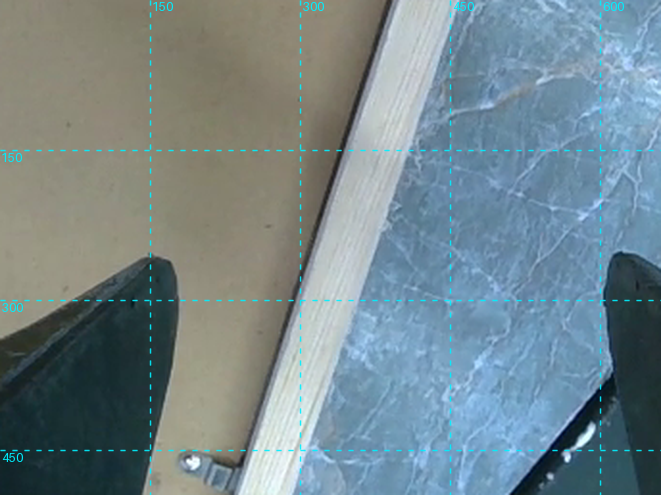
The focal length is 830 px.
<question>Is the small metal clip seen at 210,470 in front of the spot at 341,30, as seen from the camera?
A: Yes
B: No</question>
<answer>B: No</answer>
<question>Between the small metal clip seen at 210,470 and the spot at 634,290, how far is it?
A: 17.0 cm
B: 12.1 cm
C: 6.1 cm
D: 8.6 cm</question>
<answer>A: 17.0 cm</answer>
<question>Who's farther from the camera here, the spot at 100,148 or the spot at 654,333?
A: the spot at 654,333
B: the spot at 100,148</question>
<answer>B: the spot at 100,148</answer>
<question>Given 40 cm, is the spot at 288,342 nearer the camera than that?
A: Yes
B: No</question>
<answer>A: Yes</answer>
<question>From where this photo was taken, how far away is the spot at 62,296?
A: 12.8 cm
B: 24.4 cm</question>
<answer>B: 24.4 cm</answer>
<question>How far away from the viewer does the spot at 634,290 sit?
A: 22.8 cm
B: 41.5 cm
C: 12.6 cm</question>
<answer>C: 12.6 cm</answer>
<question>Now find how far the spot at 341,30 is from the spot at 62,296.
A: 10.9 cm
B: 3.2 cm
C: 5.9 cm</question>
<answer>A: 10.9 cm</answer>
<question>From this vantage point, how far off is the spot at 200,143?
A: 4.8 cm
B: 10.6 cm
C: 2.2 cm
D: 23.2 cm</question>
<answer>D: 23.2 cm</answer>
